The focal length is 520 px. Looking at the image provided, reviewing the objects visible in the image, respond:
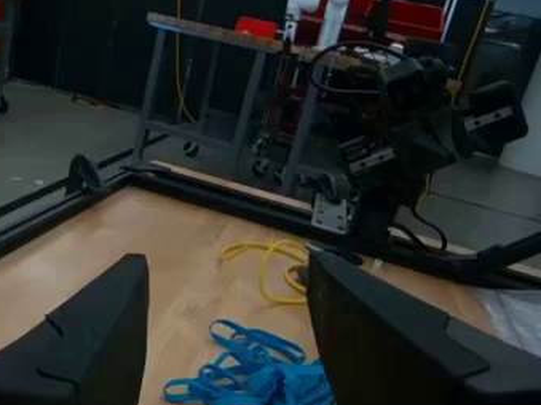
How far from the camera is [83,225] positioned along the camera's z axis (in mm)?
597

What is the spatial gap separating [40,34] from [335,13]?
3.225m

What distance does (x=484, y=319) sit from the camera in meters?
0.653

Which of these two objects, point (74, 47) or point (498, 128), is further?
point (74, 47)

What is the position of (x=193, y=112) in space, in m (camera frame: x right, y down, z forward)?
(-0.541, -0.632, 3.575)

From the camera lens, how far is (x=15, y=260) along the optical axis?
0.477 metres

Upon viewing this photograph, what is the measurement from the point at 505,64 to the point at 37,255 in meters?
5.309

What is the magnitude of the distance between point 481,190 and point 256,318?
4.609 meters

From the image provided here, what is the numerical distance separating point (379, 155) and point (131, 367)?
0.551m

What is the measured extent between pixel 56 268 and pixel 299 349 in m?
0.243

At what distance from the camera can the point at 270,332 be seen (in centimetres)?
47.4

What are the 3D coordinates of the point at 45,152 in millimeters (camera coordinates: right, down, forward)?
(-1414, -315, 3074)

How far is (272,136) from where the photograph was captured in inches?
131.04

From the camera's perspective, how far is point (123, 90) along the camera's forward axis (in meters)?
4.493

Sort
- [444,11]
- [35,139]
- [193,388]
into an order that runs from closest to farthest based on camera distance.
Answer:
[193,388]
[35,139]
[444,11]

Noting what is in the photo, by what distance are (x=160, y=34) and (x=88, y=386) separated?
114.54 inches

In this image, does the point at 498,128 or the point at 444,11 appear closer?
the point at 498,128

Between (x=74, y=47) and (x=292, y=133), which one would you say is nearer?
(x=292, y=133)

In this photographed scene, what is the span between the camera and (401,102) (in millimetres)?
599

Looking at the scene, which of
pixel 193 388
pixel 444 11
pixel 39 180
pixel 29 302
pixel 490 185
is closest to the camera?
pixel 193 388

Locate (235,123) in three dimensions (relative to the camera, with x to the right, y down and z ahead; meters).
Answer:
(-0.249, -0.544, 3.555)

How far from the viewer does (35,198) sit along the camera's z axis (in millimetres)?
2414

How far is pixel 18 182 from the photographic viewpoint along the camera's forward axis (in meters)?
2.519
